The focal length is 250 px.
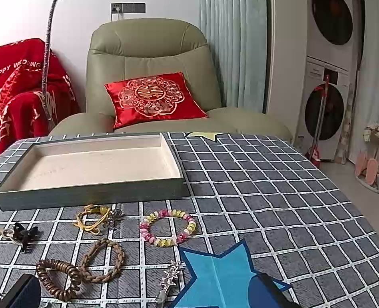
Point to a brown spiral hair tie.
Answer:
[58, 280]

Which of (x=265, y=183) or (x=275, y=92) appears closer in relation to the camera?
(x=265, y=183)

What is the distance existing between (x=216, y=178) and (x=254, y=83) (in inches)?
41.17

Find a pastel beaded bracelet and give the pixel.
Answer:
[168, 227]

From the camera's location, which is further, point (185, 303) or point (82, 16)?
point (82, 16)

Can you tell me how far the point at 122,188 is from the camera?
33.0 centimetres

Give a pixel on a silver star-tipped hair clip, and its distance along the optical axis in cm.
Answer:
[169,283], 21.3 cm

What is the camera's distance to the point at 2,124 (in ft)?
2.74

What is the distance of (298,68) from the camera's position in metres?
1.33

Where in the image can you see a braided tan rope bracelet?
(104,260)

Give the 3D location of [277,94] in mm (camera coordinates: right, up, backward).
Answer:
(518, 361, -1357)

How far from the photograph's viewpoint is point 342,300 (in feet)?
0.67

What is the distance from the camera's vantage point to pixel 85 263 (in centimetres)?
22.4

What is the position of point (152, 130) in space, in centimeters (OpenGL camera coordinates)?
(-14.1, 9.1, -94.2)

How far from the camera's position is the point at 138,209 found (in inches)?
13.01

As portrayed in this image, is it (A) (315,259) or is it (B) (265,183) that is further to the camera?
(B) (265,183)

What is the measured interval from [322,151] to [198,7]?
5.198 ft

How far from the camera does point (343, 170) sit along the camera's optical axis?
2035mm

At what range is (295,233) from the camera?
0.31 metres

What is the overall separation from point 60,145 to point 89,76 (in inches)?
39.00

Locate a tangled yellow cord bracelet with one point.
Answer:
(92, 218)

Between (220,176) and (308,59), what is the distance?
1656mm
